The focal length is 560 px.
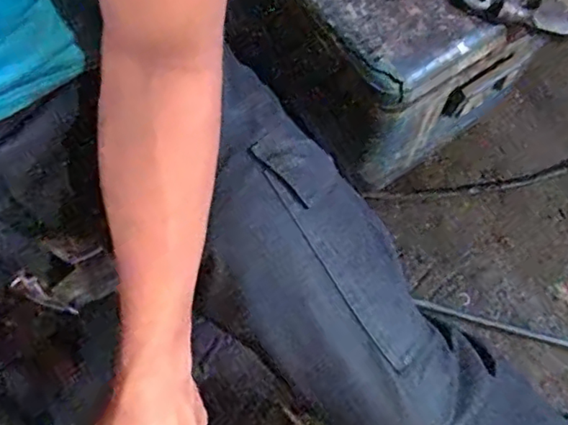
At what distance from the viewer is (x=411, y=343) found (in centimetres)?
42.8

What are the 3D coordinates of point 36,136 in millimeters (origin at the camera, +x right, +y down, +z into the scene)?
(-174, -58, 403)

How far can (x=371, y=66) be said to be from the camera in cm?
52.6

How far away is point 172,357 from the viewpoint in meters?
0.408

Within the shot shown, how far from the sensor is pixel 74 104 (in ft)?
1.283

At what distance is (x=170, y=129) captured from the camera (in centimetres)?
34.3

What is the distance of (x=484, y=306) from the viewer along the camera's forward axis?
2.740 feet

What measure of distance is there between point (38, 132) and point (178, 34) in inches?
5.96

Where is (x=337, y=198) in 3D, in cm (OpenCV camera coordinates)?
(4.3, -1.5, 43.6)

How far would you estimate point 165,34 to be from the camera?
31.3 centimetres

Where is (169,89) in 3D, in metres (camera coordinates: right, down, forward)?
(-0.067, -0.076, 0.329)

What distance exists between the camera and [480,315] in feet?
2.737

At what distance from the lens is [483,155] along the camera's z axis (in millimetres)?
884
